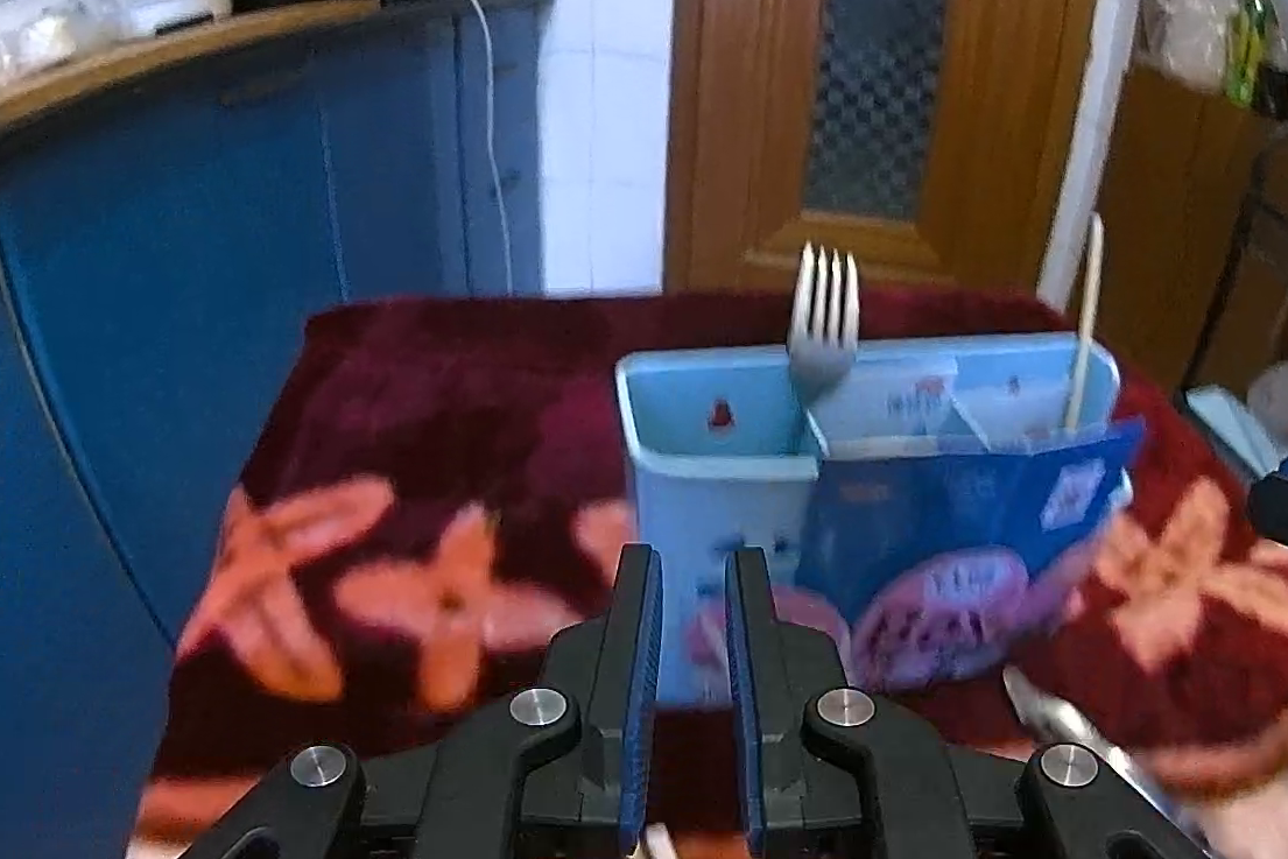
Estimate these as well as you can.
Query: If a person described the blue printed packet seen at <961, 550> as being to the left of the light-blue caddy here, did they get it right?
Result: No
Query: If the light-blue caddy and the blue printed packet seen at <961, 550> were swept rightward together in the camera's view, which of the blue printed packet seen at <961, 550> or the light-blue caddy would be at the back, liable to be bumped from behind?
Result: The light-blue caddy
